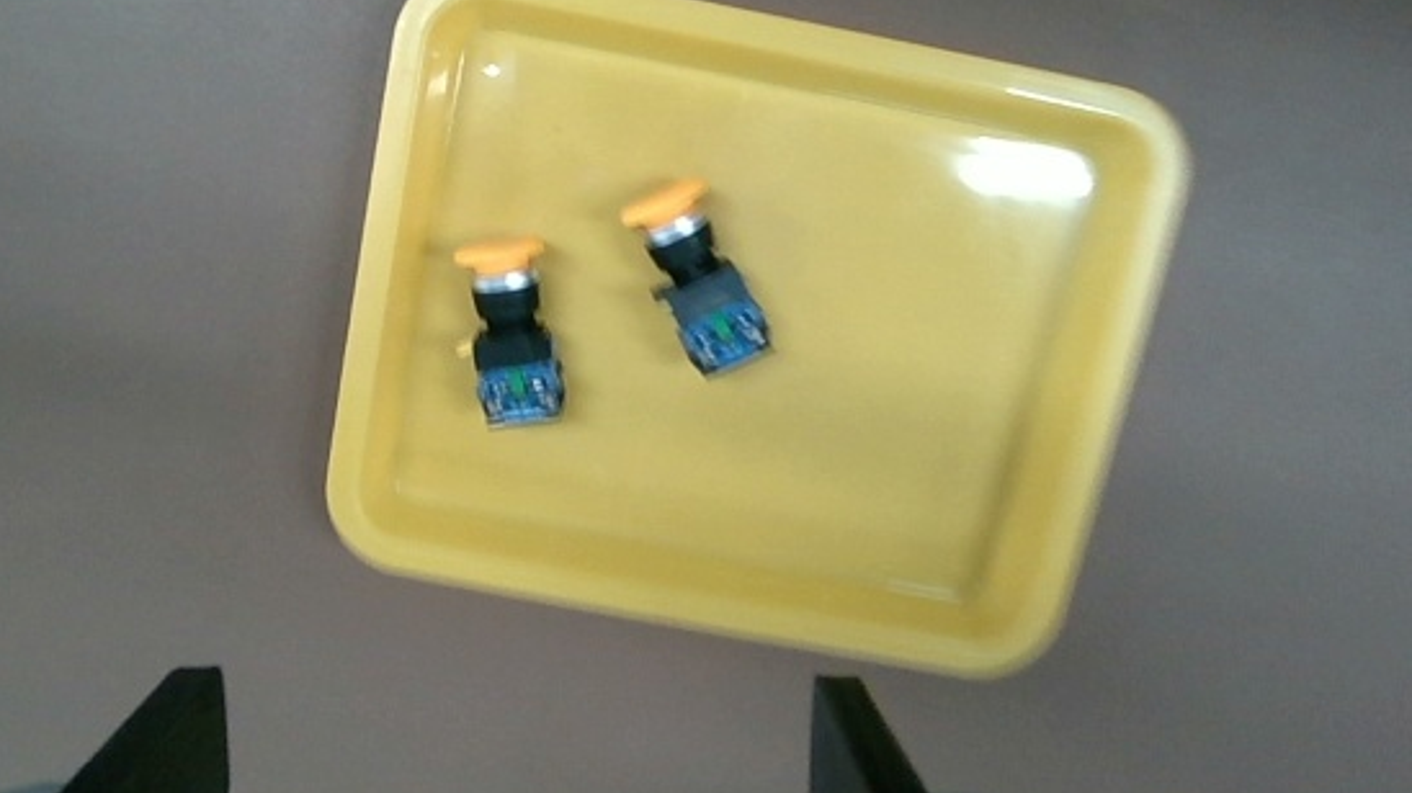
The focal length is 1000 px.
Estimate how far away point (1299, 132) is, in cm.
43.6
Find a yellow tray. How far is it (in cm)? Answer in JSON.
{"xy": [944, 225], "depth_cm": 44.3}
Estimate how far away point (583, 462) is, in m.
0.46
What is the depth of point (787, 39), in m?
0.41
